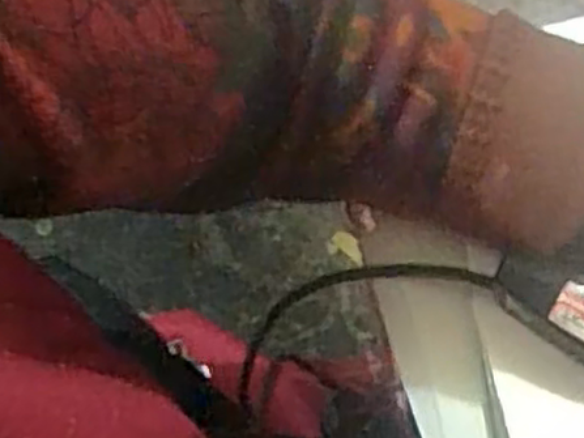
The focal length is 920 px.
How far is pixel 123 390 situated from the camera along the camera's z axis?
329mm

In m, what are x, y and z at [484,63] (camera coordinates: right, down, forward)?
(0.066, -0.053, 0.306)

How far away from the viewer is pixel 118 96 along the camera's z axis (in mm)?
278

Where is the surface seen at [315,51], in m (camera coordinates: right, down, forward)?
(0.009, -0.057, 0.311)

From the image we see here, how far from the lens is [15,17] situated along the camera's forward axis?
0.252m

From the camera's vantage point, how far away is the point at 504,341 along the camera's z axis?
34.5cm

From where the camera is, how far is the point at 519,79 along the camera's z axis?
0.305m

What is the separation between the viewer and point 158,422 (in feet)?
1.100

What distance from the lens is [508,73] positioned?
0.305m

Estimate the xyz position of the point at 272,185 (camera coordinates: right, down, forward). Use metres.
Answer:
(-0.006, -0.013, 0.354)

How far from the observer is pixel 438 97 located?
1.023 feet

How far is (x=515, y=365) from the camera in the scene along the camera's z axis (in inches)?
13.34
